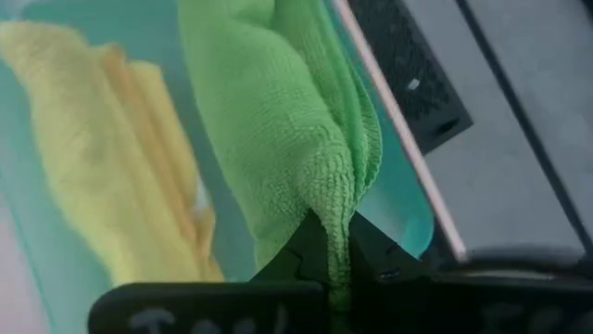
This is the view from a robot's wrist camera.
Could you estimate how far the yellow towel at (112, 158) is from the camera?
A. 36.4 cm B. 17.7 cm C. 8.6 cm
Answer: B
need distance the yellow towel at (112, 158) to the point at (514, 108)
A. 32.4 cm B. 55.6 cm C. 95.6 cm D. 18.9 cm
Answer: C
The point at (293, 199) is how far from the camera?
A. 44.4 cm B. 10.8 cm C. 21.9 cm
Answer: B
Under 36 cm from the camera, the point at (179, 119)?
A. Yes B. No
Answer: A
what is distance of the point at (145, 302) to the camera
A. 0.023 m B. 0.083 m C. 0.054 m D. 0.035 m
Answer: D
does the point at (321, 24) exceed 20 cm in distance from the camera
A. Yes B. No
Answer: B
